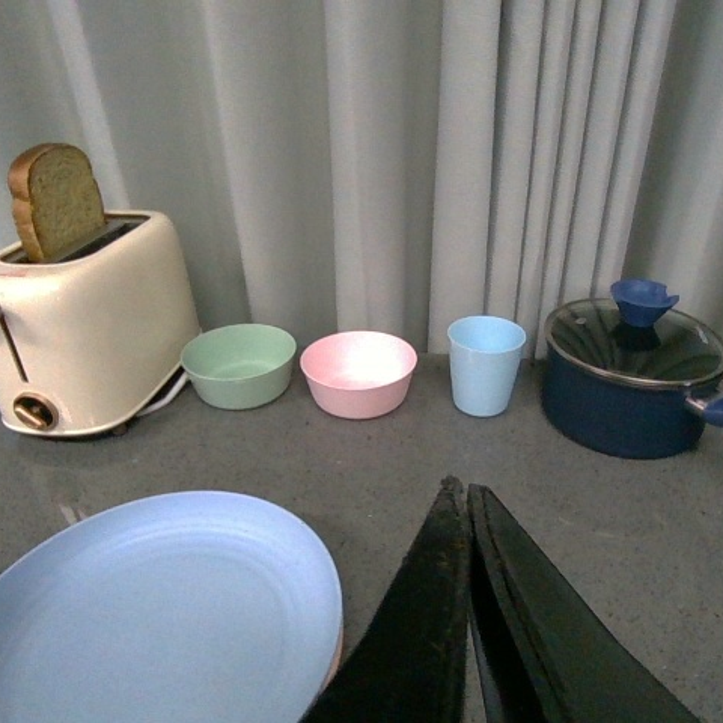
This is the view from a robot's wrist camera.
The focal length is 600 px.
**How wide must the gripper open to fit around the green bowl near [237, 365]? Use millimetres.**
I'd estimate 109 mm.

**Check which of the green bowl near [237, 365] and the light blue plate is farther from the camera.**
The green bowl.

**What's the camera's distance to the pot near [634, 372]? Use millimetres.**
Maybe 511 mm.

